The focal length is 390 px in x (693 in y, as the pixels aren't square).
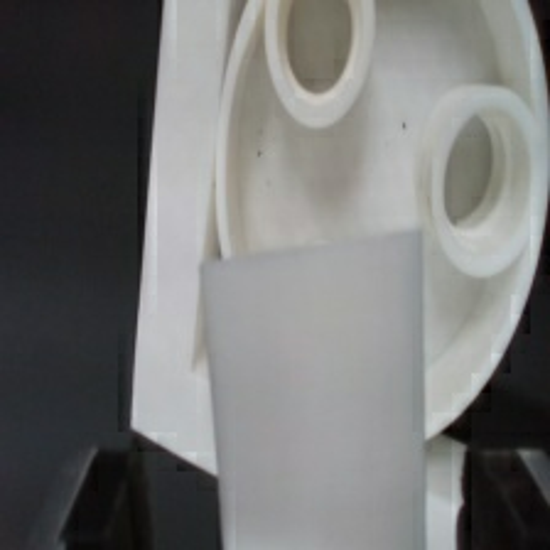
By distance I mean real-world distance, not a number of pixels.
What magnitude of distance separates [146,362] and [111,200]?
0.156 ft

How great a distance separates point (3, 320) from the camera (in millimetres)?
178

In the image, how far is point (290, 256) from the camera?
6.2 centimetres

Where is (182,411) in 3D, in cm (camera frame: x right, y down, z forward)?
(-3.5, 2.9, 14.1)

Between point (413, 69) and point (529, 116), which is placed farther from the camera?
point (413, 69)

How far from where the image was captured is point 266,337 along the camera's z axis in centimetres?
6.4

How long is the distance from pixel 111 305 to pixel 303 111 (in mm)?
102

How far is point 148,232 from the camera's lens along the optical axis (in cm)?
13.3

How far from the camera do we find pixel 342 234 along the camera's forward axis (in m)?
0.145

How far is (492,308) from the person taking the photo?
0.424 ft

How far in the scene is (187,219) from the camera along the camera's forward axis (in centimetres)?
13.1

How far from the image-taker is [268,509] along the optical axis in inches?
2.72

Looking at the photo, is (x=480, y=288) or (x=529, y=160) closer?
(x=529, y=160)

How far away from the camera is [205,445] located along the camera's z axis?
0.142 meters

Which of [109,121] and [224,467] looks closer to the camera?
[224,467]

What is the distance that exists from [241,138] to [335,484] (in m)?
0.090

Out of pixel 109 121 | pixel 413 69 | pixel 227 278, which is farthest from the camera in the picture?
pixel 109 121

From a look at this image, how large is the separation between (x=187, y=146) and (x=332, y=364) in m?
0.080

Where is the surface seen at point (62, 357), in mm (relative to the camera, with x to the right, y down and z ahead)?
(-99, 22, 178)

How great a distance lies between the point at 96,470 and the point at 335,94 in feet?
0.286

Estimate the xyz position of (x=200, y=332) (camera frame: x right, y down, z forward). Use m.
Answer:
(-0.029, 0.013, 0.142)

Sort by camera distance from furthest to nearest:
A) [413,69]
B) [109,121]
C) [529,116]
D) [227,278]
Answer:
[109,121] → [413,69] → [529,116] → [227,278]

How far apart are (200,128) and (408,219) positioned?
7.6 centimetres
